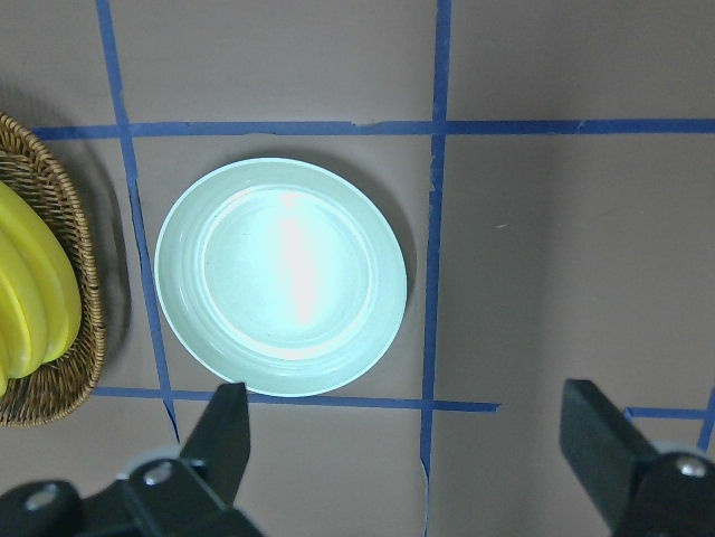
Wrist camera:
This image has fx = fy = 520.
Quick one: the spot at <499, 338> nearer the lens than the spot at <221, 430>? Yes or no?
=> No
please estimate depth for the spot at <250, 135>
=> Around 15.4 inches
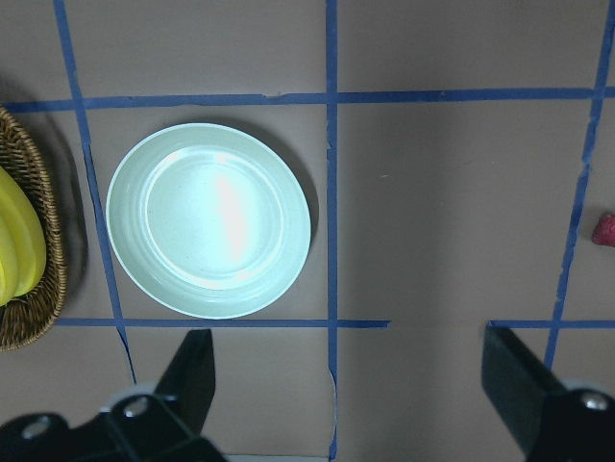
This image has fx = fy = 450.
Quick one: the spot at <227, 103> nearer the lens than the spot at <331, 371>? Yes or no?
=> Yes
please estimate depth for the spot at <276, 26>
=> Around 15.4 inches
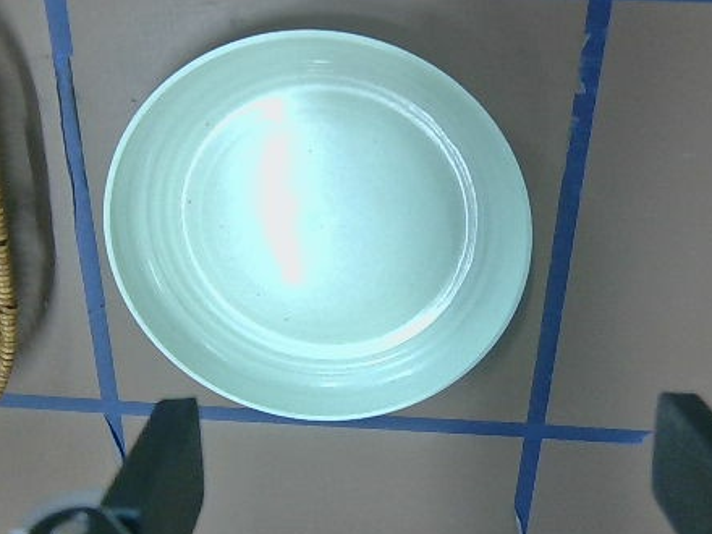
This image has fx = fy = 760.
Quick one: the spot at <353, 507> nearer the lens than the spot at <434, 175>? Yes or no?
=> No
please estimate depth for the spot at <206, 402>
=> Around 16.8 inches
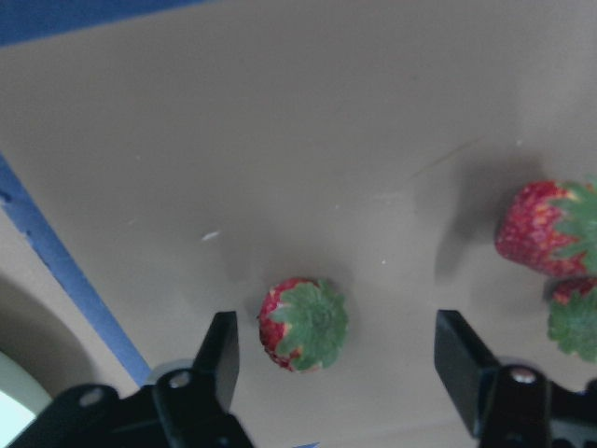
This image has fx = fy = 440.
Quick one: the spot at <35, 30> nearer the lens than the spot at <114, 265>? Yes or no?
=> Yes
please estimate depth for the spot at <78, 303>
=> Around 6.1 inches
